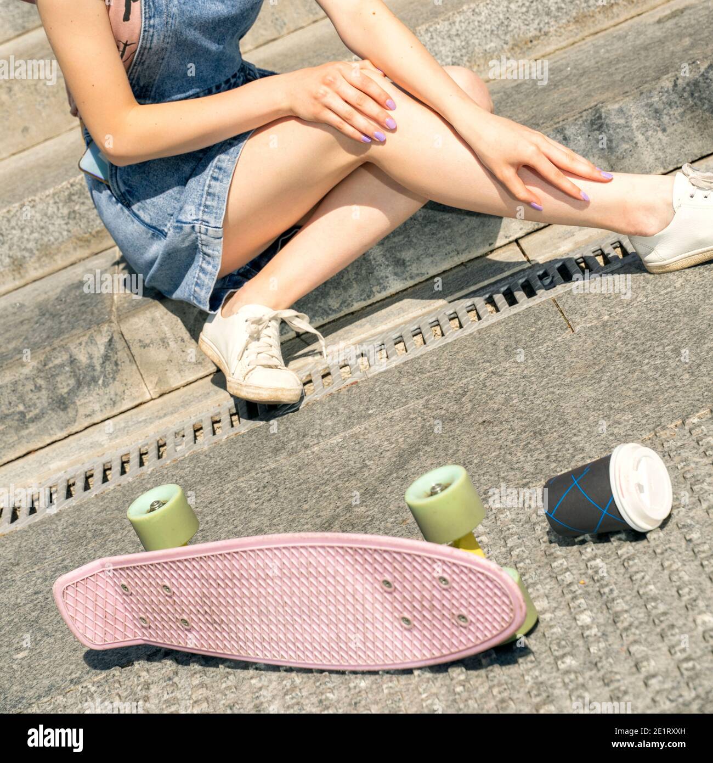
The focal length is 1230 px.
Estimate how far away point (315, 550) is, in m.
1.288
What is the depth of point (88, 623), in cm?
142.7
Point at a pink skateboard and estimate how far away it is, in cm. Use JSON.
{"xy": [297, 602], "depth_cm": 132.3}
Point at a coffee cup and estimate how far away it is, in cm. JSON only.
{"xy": [610, 493], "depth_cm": 130.9}
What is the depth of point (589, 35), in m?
2.420
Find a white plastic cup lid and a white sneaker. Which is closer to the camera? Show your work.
White plastic cup lid: at (640, 486), depth ≈ 132.1 cm
White sneaker: at (255, 352), depth ≈ 178.7 cm
Compare the depths: 132.1 < 178.7
Closer to the camera: white plastic cup lid
